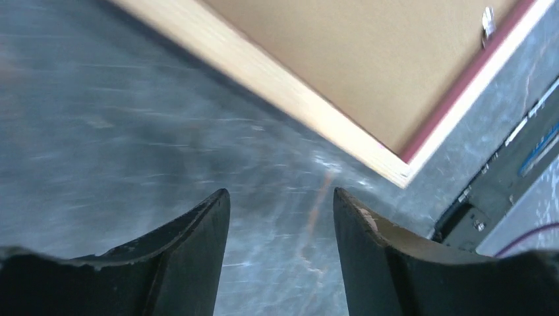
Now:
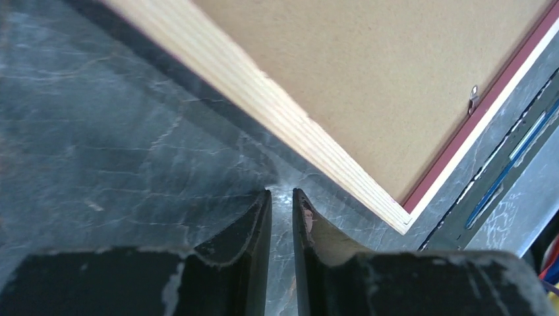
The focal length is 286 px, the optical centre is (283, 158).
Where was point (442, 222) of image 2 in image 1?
[487, 166]
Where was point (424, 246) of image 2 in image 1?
[466, 193]
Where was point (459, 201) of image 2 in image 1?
[508, 142]
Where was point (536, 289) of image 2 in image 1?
on the gripper
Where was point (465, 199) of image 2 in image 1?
[517, 140]
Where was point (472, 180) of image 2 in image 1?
[526, 117]
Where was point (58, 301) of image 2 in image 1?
on the gripper
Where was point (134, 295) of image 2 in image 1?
on the gripper
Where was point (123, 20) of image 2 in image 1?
out of view
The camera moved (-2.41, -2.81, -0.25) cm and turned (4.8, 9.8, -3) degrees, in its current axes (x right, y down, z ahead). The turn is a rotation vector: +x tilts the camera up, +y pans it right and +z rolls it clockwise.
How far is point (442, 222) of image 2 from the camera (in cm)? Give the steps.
In image 1: (487, 166)
Lens distortion: small
With the camera's turn undone = (487, 166) rotated by (-4.8, -9.8, 3) degrees = (421, 197)
Disparity in y = 197 − 222 = -25 px
Pixels from centre = 197 − 158 = 39 px
Depth = (focal length × move down − pixels from centre × move ahead) ÷ disparity = (286 × (-2.81) − 39 × (-0.25)) ÷ (-25) = (-803.66 − (-9.75)) ÷ (-25) = -793.91 ÷ (-25) = 31.8 cm
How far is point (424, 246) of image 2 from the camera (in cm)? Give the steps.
In image 1: (466, 193)
Lens distortion: small
With the camera's turn undone = (466, 193) rotated by (-4.8, -9.8, 3) degrees = (403, 221)
Disparity in y = 221 − 246 = -25 px
Pixels from centre = 221 − 158 = 63 px
Depth = (focal length × move down − pixels from centre × move ahead) ÷ disparity = (286 × (-2.81) − 63 × (-0.25)) ÷ (-25) = (-803.66 − (-15.75)) ÷ (-25) = -787.91 ÷ (-25) = 31.5 cm
